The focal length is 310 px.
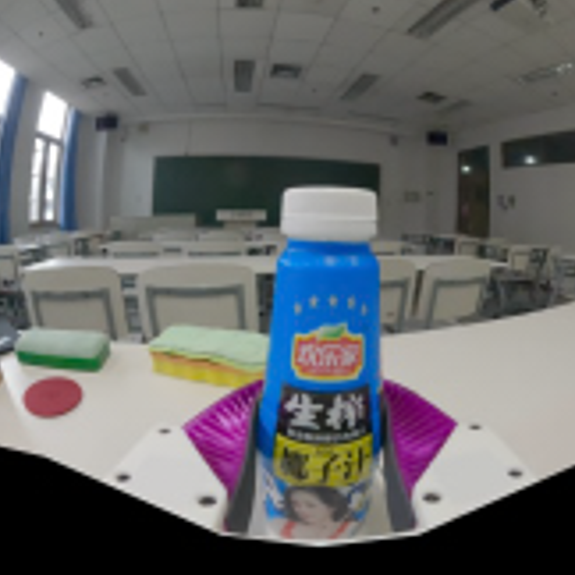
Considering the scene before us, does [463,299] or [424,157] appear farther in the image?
[424,157]

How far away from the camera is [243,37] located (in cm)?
254.1

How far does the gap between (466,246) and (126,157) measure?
6.157 meters

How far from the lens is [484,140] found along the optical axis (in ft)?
14.777

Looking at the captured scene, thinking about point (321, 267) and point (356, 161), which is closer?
point (321, 267)

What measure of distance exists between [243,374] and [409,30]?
343.6 centimetres

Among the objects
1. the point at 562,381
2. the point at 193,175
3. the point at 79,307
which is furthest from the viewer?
the point at 193,175

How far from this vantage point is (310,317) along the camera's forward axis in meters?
0.102

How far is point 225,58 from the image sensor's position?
3056mm

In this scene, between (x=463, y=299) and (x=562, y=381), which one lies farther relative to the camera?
(x=463, y=299)

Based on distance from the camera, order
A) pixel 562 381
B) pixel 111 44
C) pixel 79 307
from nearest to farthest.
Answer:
pixel 562 381
pixel 79 307
pixel 111 44

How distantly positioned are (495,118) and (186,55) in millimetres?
5098

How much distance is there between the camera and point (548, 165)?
10.336ft

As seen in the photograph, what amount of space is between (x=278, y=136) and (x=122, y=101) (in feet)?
10.378

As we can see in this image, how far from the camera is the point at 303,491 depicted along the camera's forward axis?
0.350 ft

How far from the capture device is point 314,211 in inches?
4.04

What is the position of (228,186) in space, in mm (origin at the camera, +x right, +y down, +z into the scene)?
(-1129, -1870, 5552)

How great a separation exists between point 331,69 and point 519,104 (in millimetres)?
2985

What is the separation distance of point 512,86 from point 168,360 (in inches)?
187.70

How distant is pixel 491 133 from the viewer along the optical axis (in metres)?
4.293

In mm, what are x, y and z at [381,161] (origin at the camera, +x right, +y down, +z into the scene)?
(1939, -2636, 5928)

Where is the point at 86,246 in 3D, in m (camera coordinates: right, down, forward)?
(-2.356, -0.419, 3.033)

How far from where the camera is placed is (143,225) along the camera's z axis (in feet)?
13.882
